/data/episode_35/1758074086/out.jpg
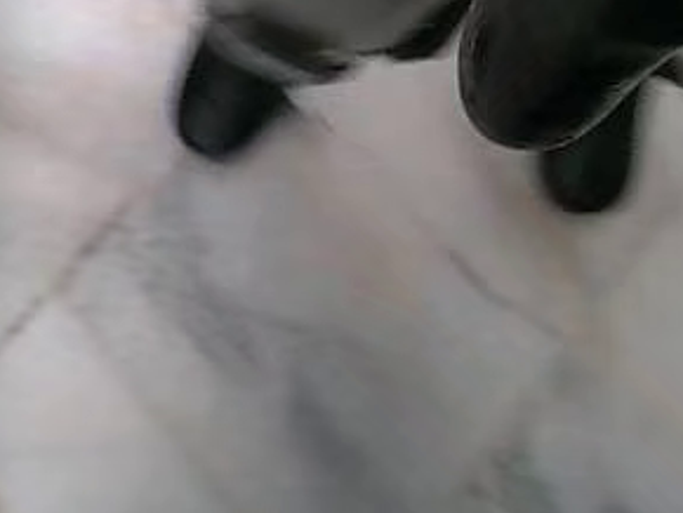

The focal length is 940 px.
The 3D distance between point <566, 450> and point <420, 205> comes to eighteen centimetres.
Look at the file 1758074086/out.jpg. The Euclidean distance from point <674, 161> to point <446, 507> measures twenty-seven centimetres.
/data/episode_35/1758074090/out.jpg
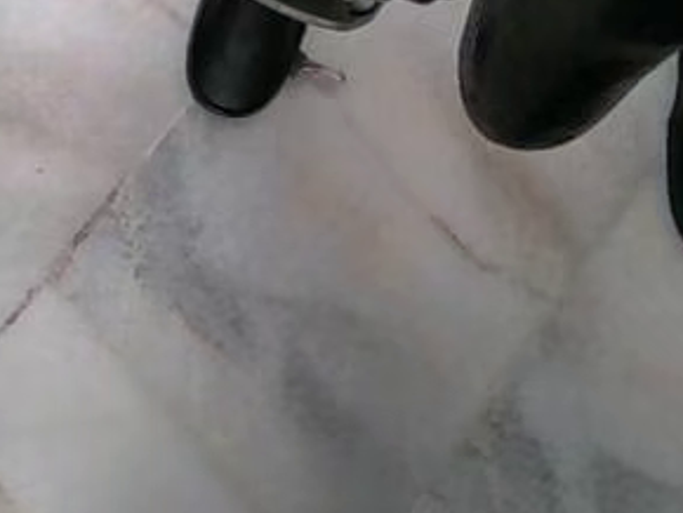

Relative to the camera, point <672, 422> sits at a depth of sixty-six centimetres.
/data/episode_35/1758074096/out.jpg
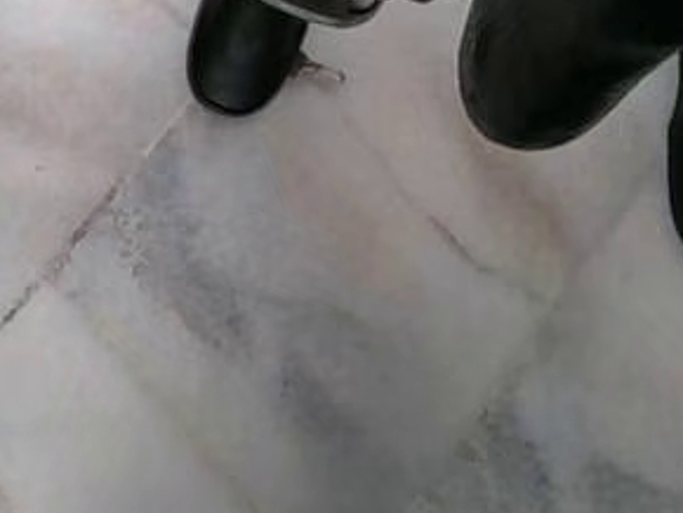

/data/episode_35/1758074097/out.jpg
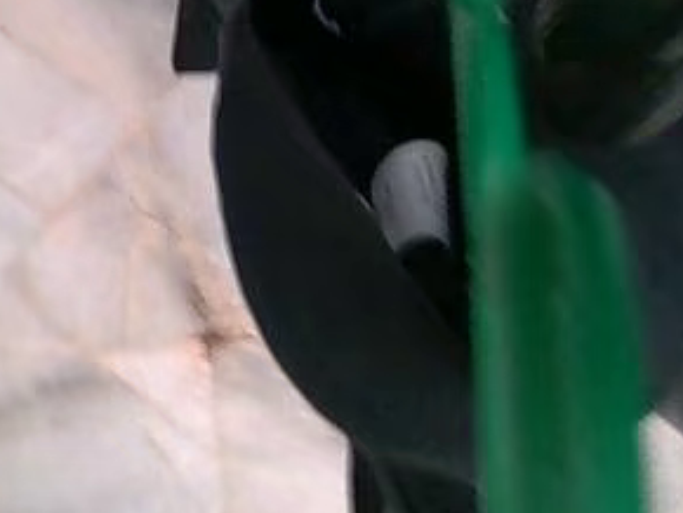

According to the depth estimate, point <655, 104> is nine centimetres from the camera.
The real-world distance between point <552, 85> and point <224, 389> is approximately ninety-five centimetres.
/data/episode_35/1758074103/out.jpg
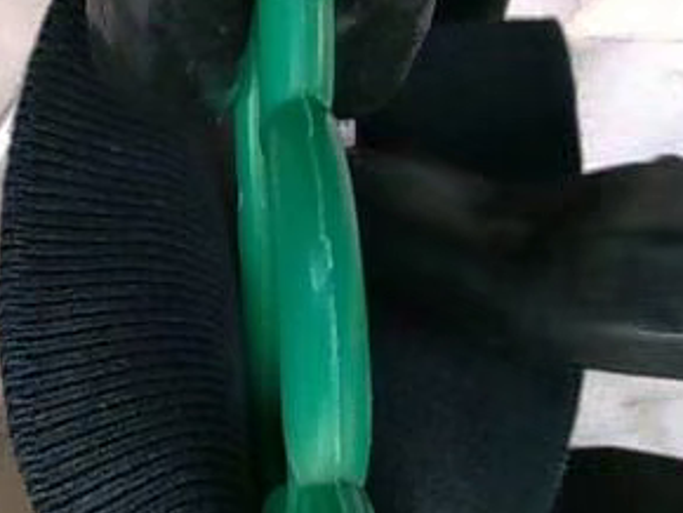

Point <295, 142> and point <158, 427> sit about three centimetres from each other.
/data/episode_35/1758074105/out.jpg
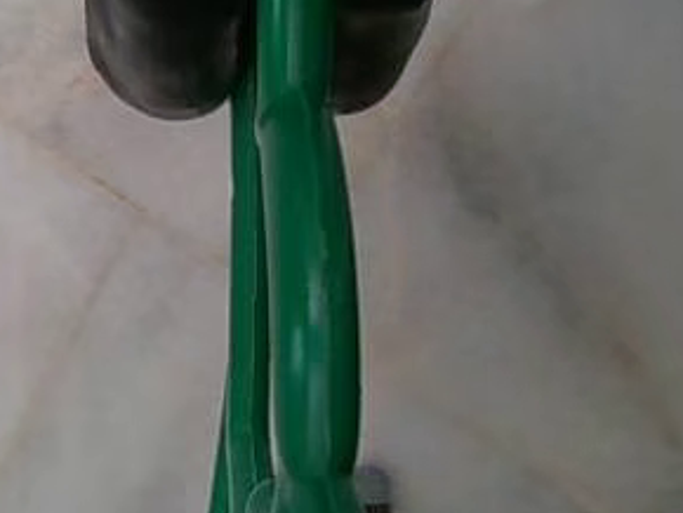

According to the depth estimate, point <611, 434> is sixty-six centimetres from the camera.
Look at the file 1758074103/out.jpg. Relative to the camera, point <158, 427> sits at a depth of eight centimetres.
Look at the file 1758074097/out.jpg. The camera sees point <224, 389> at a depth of one hundred two centimetres.
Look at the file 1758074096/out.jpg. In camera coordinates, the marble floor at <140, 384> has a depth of sixty centimetres.
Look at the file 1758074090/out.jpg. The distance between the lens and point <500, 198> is sixty-four centimetres.
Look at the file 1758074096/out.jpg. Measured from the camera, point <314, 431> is sixty-two centimetres away.
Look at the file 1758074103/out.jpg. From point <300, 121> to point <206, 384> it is three centimetres.
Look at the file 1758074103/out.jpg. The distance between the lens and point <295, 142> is seven centimetres.
